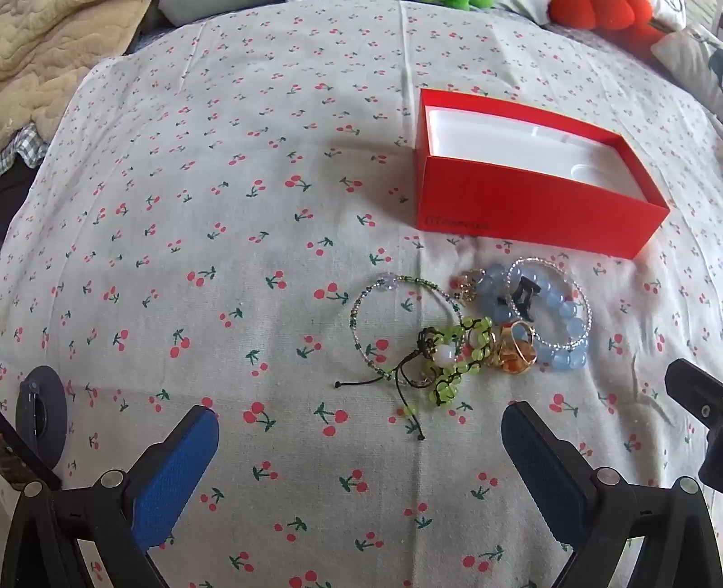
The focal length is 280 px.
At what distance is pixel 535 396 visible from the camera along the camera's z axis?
152 mm

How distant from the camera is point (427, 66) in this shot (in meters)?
0.311

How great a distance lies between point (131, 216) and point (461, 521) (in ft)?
0.991

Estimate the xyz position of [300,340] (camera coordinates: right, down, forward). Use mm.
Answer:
(-32, 19, 170)

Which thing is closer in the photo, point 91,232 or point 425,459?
point 425,459

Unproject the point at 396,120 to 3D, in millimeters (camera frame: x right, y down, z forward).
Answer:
(29, -157, 254)

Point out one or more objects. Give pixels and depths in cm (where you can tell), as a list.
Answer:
- cherry-print cloth (190, 235): 20.1 cm
- gold ring (518, 350)
- thin beaded bracelet (361, 311)
- blue bead bracelet (569, 326)
- green bead bracelet (457, 362)
- open red box (533, 217): 18.0 cm

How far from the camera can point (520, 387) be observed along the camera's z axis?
15.5 centimetres

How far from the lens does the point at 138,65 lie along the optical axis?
1.165 feet

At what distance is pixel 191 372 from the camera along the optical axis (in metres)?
0.160

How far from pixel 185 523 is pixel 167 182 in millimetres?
246

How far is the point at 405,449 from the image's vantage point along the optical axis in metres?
0.139

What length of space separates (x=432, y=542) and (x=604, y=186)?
9.90 inches

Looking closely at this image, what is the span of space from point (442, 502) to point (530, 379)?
7.9 centimetres

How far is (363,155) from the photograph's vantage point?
0.233 meters

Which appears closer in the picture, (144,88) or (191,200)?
(191,200)

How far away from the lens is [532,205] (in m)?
0.173

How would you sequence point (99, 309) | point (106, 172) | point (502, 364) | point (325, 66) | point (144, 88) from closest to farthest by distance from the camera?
1. point (502, 364)
2. point (99, 309)
3. point (106, 172)
4. point (325, 66)
5. point (144, 88)
